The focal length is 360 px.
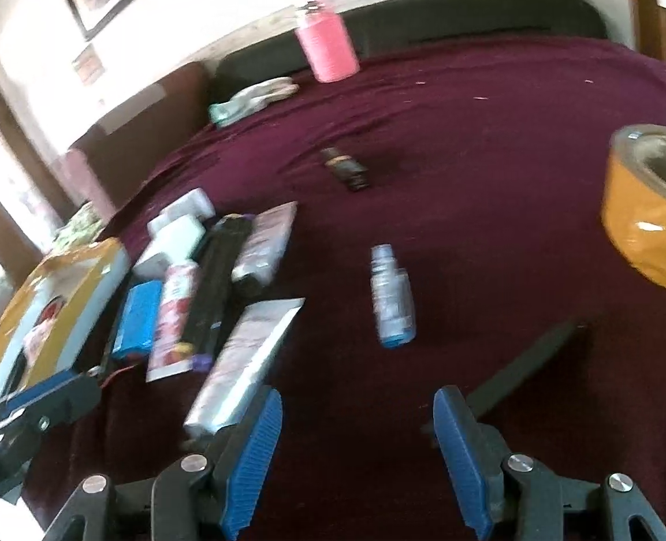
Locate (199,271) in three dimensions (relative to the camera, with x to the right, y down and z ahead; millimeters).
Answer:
(-100, -1, 254)

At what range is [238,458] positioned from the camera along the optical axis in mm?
75

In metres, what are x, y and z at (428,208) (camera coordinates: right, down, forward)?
(0.064, -0.042, 0.232)

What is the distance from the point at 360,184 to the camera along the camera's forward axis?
10.87 inches

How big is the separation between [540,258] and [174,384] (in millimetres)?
226

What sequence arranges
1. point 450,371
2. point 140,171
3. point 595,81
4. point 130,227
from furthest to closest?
point 140,171 > point 130,227 > point 595,81 > point 450,371

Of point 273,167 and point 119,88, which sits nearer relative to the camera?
point 273,167

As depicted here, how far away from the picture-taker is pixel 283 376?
17.6 centimetres

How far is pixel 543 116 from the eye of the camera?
0.276 meters

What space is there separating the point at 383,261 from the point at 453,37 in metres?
1.481

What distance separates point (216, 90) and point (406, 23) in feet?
3.215

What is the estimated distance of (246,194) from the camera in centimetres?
35.2

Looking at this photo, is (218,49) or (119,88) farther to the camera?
(119,88)

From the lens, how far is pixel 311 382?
0.168 m

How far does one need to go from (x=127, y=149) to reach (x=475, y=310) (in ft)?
5.120

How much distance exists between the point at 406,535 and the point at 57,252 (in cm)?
263.4

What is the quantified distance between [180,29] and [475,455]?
7.381 feet

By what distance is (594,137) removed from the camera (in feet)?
0.759

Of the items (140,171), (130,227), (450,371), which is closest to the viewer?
(450,371)

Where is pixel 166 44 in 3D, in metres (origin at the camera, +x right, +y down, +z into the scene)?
(-0.993, -1.353, 1.623)

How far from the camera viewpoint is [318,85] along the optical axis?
0.599 metres

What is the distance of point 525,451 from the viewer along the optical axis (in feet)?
0.355
